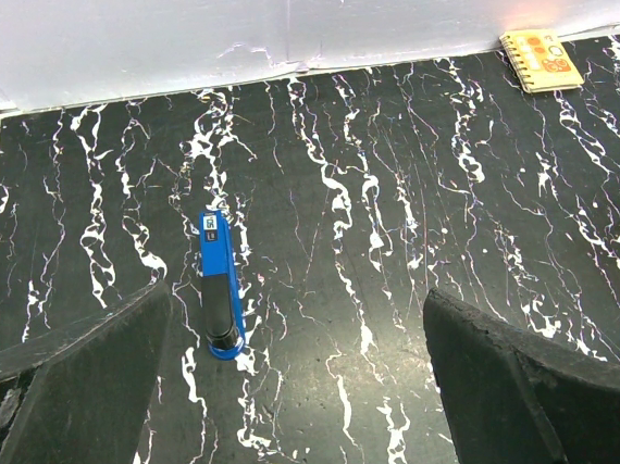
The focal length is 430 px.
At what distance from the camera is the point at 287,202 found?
494 millimetres

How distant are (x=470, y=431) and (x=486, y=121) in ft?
1.719

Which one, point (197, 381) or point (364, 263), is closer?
point (197, 381)

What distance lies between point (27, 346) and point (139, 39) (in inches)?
19.60

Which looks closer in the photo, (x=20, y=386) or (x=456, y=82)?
(x=20, y=386)

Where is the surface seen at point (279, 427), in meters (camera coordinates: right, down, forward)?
(-0.029, 0.183, 0.391)

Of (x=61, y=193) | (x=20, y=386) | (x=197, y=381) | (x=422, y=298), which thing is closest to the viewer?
(x=20, y=386)

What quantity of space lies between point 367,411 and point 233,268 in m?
0.195

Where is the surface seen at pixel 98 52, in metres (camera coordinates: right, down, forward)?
(-0.251, -0.213, 0.500)

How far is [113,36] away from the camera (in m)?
0.485

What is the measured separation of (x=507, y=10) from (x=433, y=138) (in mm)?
216

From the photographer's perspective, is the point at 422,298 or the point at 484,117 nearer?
the point at 422,298

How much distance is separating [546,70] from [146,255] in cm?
56.8

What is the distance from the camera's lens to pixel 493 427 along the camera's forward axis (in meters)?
0.094

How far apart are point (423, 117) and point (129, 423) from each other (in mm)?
522

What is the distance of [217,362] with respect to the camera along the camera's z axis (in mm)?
414

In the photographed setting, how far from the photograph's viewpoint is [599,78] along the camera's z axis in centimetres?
59.5

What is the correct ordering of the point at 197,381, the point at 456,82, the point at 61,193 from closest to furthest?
the point at 197,381 → the point at 61,193 → the point at 456,82

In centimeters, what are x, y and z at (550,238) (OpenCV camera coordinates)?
(27.3, 0.8, 48.7)

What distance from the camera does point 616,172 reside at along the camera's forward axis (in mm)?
529

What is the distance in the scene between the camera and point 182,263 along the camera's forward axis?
45.6 centimetres

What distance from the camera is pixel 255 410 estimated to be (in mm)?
397

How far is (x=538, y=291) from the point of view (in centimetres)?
45.9
